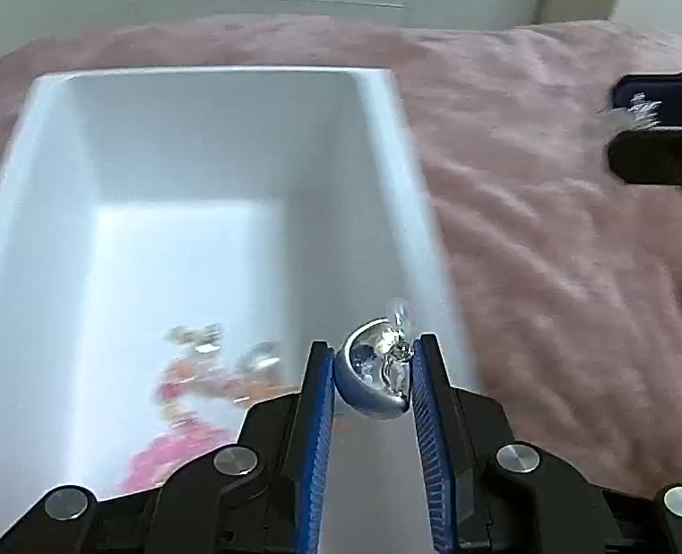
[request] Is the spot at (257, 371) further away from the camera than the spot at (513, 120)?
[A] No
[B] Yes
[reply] [A]
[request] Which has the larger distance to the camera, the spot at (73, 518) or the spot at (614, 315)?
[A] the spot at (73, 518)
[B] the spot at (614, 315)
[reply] [B]
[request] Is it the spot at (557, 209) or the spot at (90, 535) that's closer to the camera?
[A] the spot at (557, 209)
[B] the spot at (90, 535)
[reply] [B]
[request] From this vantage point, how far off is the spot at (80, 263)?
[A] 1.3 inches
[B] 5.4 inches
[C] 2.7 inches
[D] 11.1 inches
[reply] [D]
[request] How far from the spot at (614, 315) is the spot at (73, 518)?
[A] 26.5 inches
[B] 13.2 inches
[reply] [B]
